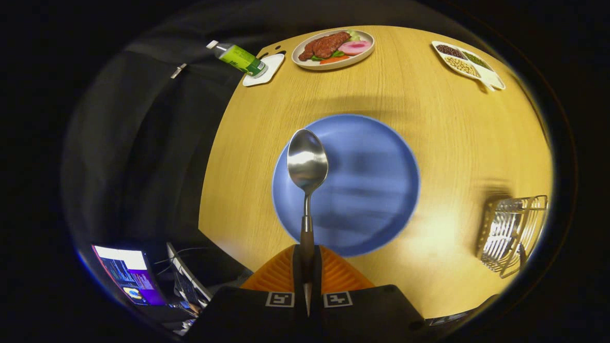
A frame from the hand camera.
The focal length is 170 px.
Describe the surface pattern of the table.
Light brown wood grain
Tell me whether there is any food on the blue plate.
No, it's empty.
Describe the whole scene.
A gripper holds a metal spoon over a round blue plate on a wooden table. Around the table are a dish of food, a green-labelled bottle, a divided tray of small foods and a wire basket. A lit screen is visible at the lower left, against dark surroundings.
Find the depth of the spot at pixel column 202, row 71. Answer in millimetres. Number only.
559
